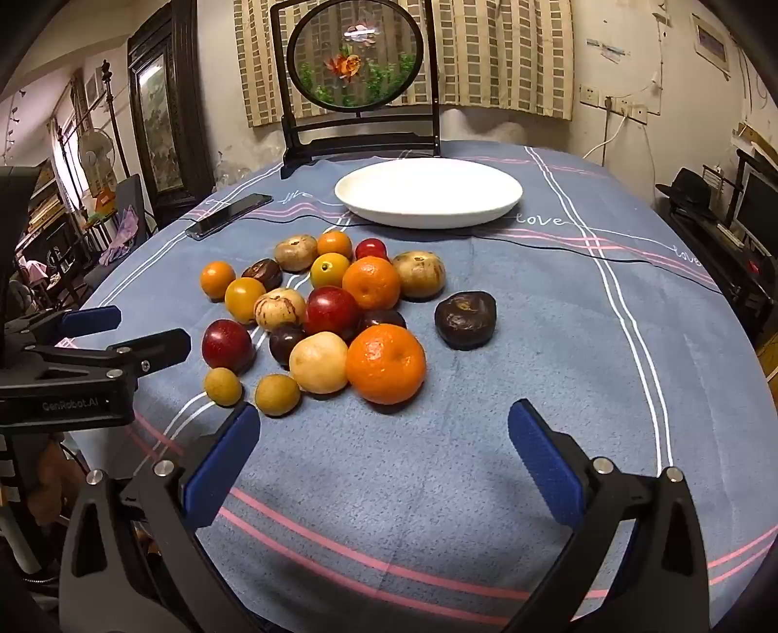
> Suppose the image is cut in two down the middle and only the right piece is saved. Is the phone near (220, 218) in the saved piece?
no
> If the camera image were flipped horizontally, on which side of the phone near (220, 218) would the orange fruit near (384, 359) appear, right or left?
left
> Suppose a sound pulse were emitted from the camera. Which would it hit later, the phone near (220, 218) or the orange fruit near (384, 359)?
the phone
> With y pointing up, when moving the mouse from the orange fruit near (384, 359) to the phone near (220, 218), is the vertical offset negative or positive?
positive
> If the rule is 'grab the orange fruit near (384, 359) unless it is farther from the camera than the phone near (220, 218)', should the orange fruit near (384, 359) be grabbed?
yes
